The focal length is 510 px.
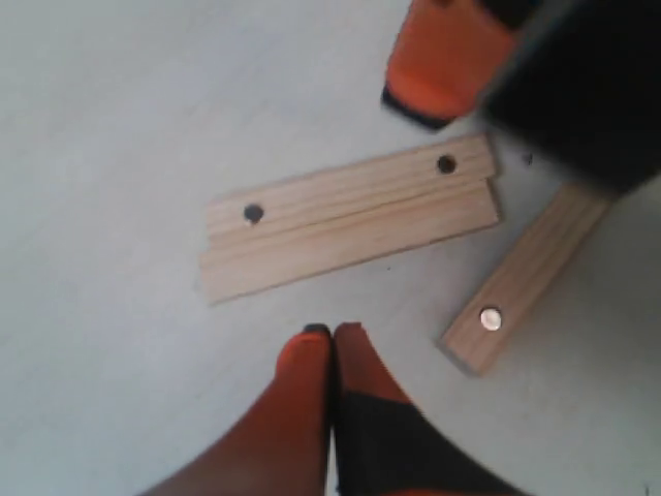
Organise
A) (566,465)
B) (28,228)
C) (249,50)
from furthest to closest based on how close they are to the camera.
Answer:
(249,50), (28,228), (566,465)

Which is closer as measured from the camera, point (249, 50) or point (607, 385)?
point (607, 385)

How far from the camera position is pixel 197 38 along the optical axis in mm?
219

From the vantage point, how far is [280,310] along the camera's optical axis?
0.605 ft

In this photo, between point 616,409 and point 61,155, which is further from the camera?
point 61,155

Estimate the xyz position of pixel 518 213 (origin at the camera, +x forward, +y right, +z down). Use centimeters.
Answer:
(19.6, 7.3, -0.5)

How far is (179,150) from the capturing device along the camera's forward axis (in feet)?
0.668

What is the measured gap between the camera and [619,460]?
170mm

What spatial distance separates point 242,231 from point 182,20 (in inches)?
3.96

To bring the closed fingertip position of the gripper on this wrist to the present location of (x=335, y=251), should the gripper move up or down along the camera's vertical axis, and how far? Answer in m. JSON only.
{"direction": "up", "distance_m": 0.022}

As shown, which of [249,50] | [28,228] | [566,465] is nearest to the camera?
[566,465]

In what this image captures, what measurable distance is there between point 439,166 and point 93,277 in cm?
13.7

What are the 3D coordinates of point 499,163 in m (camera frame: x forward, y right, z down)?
(0.202, 0.067, -0.024)

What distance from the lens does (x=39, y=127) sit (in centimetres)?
20.5

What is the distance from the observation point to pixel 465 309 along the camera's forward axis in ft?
0.594

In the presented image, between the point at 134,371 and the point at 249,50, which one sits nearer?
the point at 134,371

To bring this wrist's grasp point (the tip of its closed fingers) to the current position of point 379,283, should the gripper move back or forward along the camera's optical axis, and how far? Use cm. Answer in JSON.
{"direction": "forward", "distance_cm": 6.8}

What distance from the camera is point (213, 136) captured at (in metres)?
0.206

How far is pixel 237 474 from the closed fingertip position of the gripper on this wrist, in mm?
59

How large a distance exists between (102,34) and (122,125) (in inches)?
1.77

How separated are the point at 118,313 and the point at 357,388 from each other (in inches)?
4.94

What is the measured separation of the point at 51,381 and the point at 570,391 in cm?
17.8

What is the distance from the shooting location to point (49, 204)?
19.6 centimetres

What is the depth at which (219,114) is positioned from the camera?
0.209 m

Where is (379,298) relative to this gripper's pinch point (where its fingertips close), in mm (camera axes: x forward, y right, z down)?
(66, 17, -5)

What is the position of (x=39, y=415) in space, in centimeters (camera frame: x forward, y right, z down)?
(17.3, -9.7, 6.4)

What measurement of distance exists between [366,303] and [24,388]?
0.121 meters
